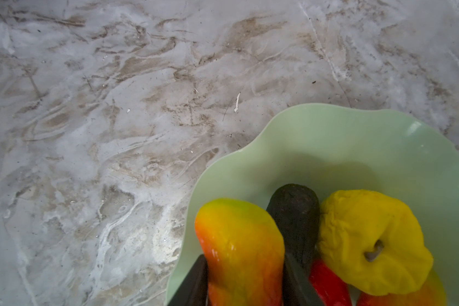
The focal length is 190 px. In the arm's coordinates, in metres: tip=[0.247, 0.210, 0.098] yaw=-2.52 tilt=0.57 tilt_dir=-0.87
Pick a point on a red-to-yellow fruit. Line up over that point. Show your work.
Red-to-yellow fruit: at (239, 236)
Spot straight below the gripper: (243, 263)
Offset right in the image ≈ -0.001 m
Offset up in the image ≈ 0.017 m
Image right, in the arm's axes = (cos(yaw), sin(yaw)) = (cos(-2.52), sin(-2.52)) = (-0.813, -0.582)
Image up, in the arm's axes = (-sin(yaw), cos(yaw)) = (0.582, -0.813)
Move = offset right * image right + offset up * image up = -0.001 * (-0.813, -0.582) + 0.017 * (0.582, -0.813) = (0.011, -0.013) m
New position = tip + move = (0.247, 0.210) + (0.011, -0.013) = (0.258, 0.197) m
Length of the move = sqrt(0.011^2 + (-0.013)^2) = 0.017 m
Lined up before the move (within 0.02 m)? 0.017 < 0.02, so yes
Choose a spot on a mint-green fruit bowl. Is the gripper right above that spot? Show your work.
Mint-green fruit bowl: at (327, 148)
Spot straight below the gripper: (243, 263)
Offset right in the image ≈ 0.061 m
Offset up in the image ≈ 0.062 m
Image right, in the arm's axes = (cos(yaw), sin(yaw)) = (cos(-2.52), sin(-2.52)) = (-0.813, -0.582)
Image up, in the arm's axes = (-sin(yaw), cos(yaw)) = (0.582, -0.813)
Move = offset right * image right + offset up * image up = 0.061 * (-0.813, -0.582) + 0.062 * (0.582, -0.813) = (-0.014, -0.086) m
New position = tip + move = (0.247, 0.210) + (-0.014, -0.086) = (0.233, 0.124) m
Length of the move = sqrt((-0.014)^2 + (-0.086)^2) = 0.087 m
Lined up (within 0.02 m)? 0.087 >= 0.02, so no
